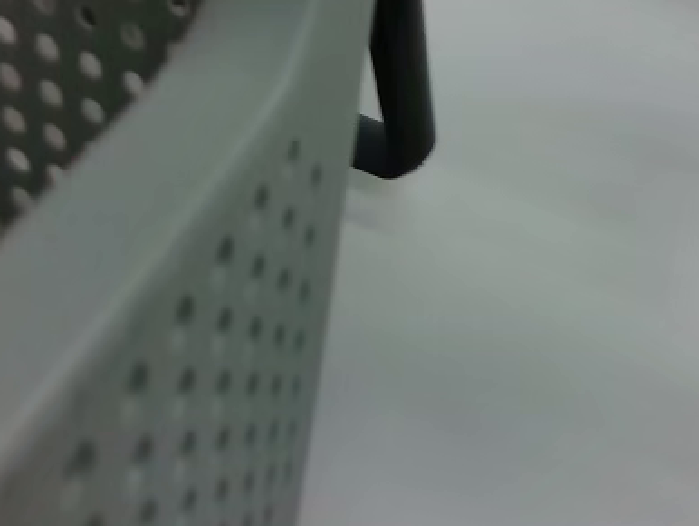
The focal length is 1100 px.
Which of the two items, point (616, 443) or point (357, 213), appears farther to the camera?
point (357, 213)

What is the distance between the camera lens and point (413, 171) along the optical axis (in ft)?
1.15

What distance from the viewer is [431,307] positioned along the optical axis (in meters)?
0.30

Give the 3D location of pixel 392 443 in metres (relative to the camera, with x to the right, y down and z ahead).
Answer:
(0.010, 0.044, 0.267)

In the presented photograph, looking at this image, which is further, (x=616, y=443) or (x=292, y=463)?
(x=616, y=443)

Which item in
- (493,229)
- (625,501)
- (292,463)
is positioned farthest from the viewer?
(493,229)

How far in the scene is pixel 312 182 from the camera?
14.6cm

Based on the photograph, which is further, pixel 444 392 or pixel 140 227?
pixel 444 392

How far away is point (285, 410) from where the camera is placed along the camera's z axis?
170 mm

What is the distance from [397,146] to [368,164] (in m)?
0.01

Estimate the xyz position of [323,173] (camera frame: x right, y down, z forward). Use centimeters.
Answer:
(-0.4, -1.2, 15.0)

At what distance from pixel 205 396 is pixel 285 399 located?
4.3 cm

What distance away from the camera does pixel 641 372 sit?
294 millimetres

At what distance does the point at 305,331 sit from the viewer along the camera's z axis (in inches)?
6.58

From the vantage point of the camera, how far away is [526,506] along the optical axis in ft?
0.84

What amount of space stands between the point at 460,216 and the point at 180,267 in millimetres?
238

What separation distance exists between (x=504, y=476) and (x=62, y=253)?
20.2 centimetres

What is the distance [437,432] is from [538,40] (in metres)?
0.21

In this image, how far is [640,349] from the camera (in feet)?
0.98

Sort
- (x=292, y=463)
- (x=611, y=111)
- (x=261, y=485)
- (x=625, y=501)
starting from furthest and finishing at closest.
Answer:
(x=611, y=111) → (x=625, y=501) → (x=292, y=463) → (x=261, y=485)

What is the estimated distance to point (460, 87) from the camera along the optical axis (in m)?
0.39

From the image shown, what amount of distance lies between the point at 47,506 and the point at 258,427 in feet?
0.21

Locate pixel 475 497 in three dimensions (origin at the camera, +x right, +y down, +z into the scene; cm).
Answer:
(3.0, 5.5, 25.7)
